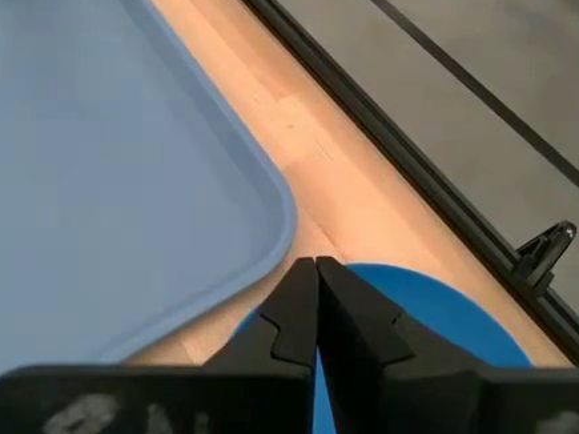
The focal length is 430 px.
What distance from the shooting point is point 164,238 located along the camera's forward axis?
330 mm

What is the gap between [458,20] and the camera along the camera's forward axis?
194.2 cm

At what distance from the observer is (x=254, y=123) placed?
40.0 centimetres

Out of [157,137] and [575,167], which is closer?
[157,137]

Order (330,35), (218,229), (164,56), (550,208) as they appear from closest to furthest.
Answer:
(218,229), (164,56), (550,208), (330,35)

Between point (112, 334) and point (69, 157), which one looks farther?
point (69, 157)

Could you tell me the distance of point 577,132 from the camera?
172.7 centimetres

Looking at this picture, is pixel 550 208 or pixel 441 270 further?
pixel 550 208

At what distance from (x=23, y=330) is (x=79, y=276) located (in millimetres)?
49

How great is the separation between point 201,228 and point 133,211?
2.17 inches

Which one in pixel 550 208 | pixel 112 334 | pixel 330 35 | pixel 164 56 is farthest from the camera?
pixel 330 35

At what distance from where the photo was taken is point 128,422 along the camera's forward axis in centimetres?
3.4

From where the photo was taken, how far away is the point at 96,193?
1.102ft

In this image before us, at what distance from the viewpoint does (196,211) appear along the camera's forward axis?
34.6cm

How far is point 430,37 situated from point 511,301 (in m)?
1.748

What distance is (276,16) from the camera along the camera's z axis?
1.488 feet

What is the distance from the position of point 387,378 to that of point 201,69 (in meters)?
0.378

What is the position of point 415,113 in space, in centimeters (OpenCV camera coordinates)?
(47.2, -38.8, 163.7)

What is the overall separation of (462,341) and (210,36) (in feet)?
1.210

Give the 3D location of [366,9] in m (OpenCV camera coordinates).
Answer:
(0.334, -0.902, 1.881)

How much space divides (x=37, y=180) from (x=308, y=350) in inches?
13.34

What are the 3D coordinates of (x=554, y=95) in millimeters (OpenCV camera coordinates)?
(1091, -503, 1812)

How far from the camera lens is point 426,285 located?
13.38 inches
